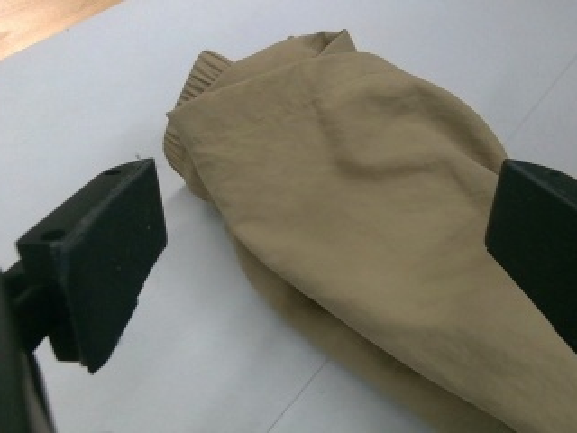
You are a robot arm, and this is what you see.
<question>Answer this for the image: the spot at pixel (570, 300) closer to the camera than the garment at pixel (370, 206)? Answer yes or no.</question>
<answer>yes</answer>
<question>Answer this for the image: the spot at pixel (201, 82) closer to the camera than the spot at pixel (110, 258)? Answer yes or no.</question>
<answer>no</answer>
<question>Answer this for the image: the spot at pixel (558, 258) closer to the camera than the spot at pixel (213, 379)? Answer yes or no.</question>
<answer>yes</answer>
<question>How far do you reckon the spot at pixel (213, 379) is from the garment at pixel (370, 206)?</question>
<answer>114 mm</answer>
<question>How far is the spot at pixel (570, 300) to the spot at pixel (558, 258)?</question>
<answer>8 mm</answer>
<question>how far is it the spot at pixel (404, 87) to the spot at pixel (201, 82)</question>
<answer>101 mm</answer>
